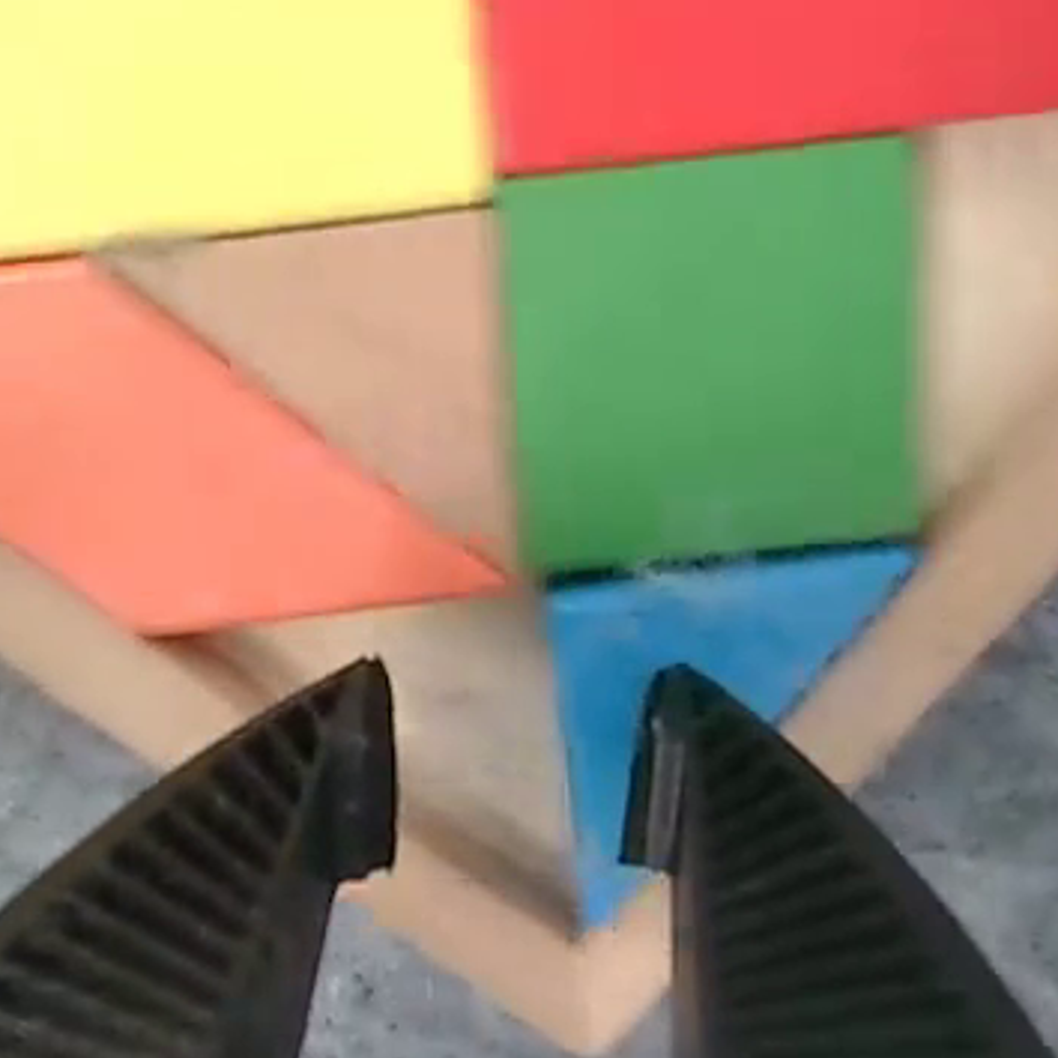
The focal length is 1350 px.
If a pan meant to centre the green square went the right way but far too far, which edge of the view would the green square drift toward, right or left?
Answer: left
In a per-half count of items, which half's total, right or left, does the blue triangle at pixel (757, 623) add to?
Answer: right
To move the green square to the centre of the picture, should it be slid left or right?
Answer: left
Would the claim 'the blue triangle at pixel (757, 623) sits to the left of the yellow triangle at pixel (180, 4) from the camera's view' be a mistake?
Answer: yes
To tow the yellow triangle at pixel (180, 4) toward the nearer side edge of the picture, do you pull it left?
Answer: yes
